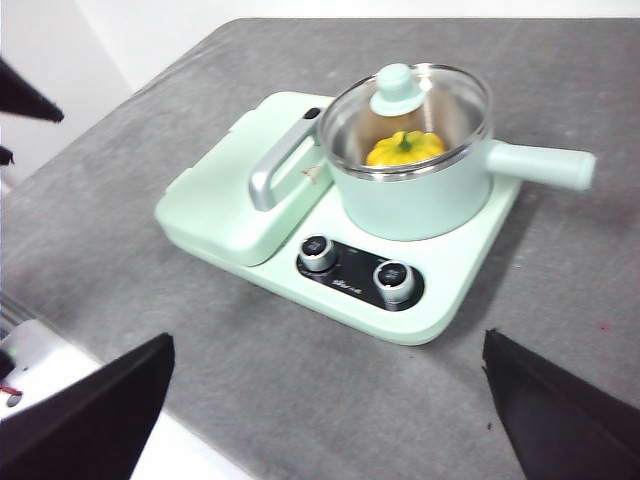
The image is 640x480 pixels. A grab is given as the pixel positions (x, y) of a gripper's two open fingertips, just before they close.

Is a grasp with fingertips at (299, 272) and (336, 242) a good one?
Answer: Yes

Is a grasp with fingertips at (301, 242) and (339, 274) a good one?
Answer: Yes

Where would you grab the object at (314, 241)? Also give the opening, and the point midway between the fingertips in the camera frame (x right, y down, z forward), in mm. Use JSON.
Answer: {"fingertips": [[301, 274], [335, 241]], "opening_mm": 49, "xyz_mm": [-9, 19, 445]}

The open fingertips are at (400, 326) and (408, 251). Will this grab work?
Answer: No

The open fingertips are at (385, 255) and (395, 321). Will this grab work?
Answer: No

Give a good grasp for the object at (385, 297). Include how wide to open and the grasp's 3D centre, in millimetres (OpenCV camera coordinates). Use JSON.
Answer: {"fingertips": [[366, 292], [425, 279]], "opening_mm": 53, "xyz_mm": [60, 42, 400]}

